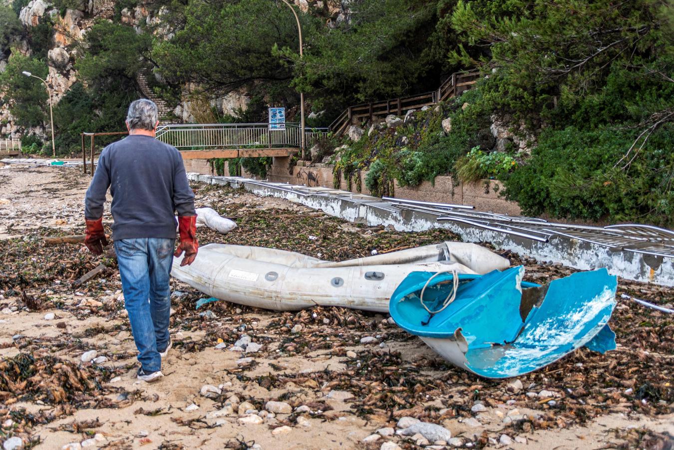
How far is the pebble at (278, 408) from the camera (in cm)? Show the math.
Edges: (264, 406), (292, 408)
Physical size: about 17.8 cm
Size in the image = sqrt((292 - 264)^2 + (408 - 406)^2) = 28 px
Focal length: about 600 px
Distance = focal length * physical size / size in the image = 600 * 17.8 / 28 = 381.4 cm
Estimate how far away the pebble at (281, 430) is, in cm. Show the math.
Edges: (271, 431), (292, 428)
Physical size: about 12.3 cm
Size in the image = sqrt((292 - 271)^2 + (431 - 428)^2) = 21 px
Distance = focal length * physical size / size in the image = 600 * 12.3 / 21 = 351.4 cm
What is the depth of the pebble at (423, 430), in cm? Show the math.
Edges: (407, 427), (450, 438)
Physical size: about 25.5 cm
Size in the image = sqrt((450 - 407)^2 + (438 - 427)^2) = 44 px
Distance = focal length * physical size / size in the image = 600 * 25.5 / 44 = 347.7 cm
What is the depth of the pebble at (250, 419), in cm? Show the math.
Edges: (238, 419), (262, 419)
Physical size: about 15.3 cm
Size in the image = 262 - 238 = 24 px
Distance = focal length * physical size / size in the image = 600 * 15.3 / 24 = 382.5 cm
